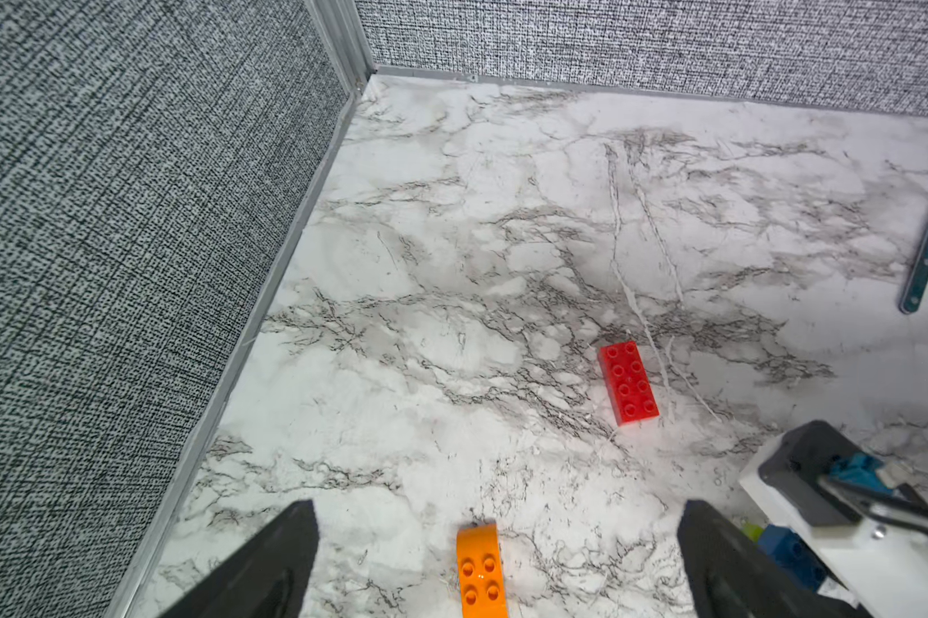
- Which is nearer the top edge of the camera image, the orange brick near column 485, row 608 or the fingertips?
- the fingertips
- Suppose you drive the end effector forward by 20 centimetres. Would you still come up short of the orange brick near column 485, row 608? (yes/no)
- no
